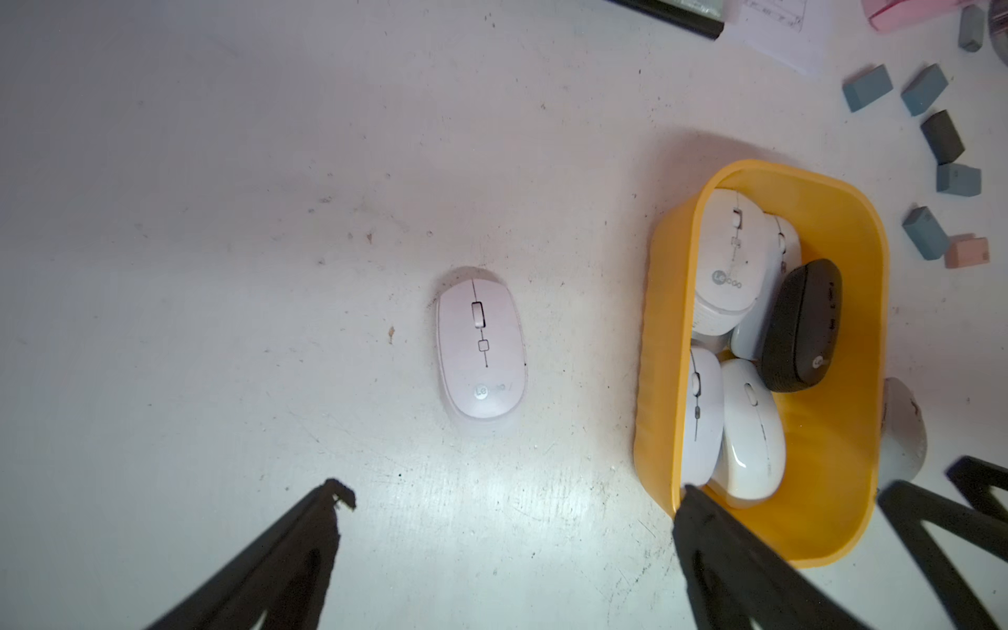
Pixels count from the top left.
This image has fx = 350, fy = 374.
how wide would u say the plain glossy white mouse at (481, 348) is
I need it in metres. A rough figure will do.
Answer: Probably around 0.06 metres.
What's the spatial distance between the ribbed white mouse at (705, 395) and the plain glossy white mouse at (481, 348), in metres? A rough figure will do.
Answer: Close to 0.17 metres.
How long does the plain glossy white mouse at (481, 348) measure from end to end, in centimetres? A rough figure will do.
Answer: 9 centimetres or so.
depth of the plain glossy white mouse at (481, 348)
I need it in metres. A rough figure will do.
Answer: It's 0.23 metres away.
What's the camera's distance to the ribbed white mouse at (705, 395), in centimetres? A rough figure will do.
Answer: It's 25 centimetres away.
